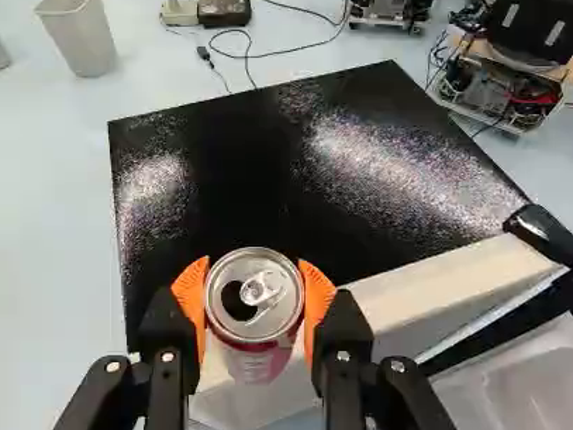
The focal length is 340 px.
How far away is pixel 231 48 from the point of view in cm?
210.0

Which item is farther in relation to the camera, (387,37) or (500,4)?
(387,37)

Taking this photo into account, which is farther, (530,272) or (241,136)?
(241,136)

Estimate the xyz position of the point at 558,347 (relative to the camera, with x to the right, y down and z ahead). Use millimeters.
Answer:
(277, 136, 363)

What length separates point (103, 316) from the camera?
3.609 ft

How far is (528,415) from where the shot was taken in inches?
17.05

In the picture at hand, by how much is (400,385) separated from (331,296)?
5.3 centimetres

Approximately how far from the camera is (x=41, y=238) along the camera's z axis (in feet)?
4.14

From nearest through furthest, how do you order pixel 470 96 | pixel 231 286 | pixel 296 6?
pixel 231 286
pixel 470 96
pixel 296 6

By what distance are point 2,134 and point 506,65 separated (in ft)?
7.58

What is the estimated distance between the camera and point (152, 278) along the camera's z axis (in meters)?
0.34

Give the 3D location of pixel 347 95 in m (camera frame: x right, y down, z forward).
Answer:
(0.090, -0.181, 0.520)

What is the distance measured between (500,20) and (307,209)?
142.9cm

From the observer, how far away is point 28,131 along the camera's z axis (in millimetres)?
1610

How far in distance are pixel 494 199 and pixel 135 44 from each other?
2344mm

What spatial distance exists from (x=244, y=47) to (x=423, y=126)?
1.92m

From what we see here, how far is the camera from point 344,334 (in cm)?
14.0

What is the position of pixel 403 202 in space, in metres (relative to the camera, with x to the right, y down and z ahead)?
(0.136, -0.014, 0.407)

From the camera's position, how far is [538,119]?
1.54 meters

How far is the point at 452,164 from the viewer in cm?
44.4

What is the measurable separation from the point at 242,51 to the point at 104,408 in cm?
226.4

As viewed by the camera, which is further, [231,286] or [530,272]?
[530,272]

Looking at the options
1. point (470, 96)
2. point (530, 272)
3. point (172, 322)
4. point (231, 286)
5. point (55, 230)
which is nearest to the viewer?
point (172, 322)
